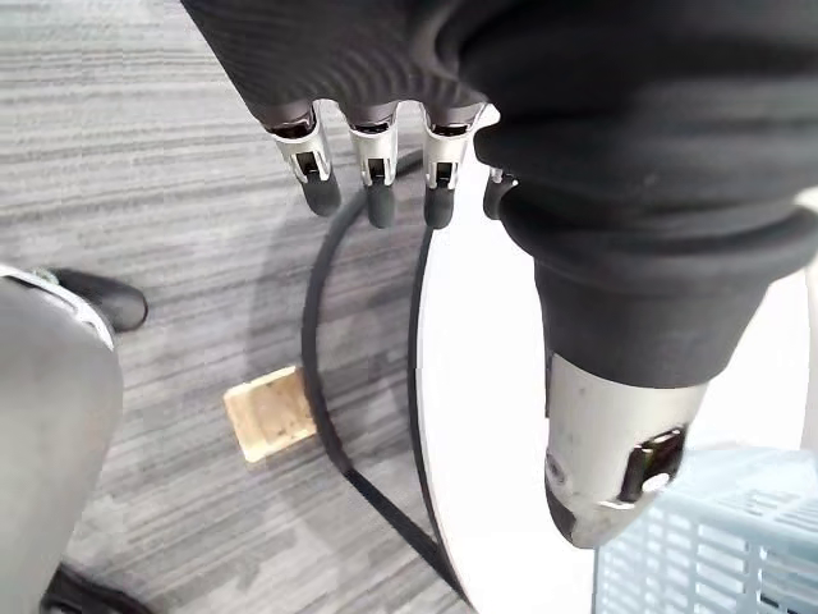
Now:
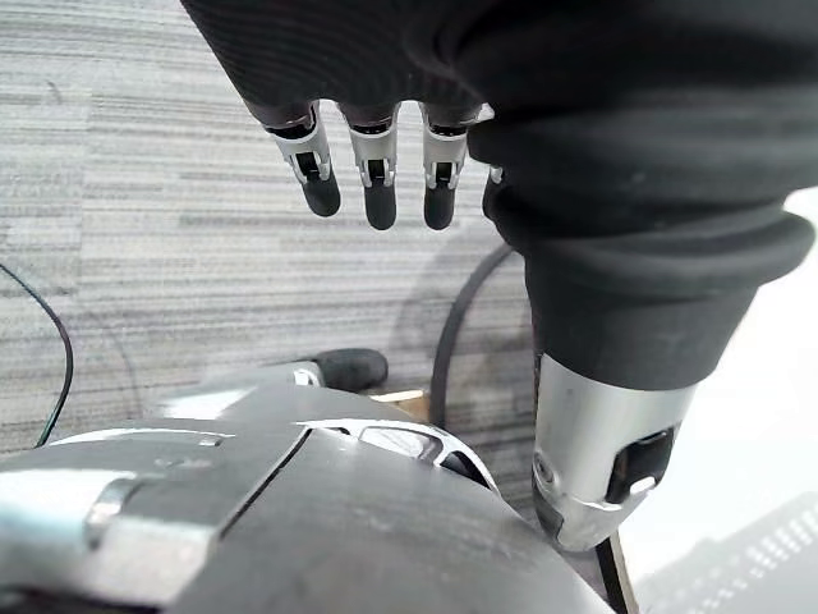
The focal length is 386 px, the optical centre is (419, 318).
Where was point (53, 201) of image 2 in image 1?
out of view
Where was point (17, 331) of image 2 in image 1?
out of view
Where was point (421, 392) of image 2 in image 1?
[292, 367]
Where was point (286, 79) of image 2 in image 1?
on the gripper
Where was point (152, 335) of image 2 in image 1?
out of view
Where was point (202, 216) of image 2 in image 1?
out of view
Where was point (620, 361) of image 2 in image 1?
on the gripper
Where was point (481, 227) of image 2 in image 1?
hidden
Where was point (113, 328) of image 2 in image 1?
out of view
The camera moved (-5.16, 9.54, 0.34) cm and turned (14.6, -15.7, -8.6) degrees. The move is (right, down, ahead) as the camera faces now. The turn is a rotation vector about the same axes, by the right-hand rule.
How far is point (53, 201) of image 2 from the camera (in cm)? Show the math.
Match in image 1: out of view, so can't triangulate
Depth ≈ 51.5 cm
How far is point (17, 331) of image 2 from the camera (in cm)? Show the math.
Match in image 1: out of view, so can't triangulate
Depth ≈ 48.2 cm
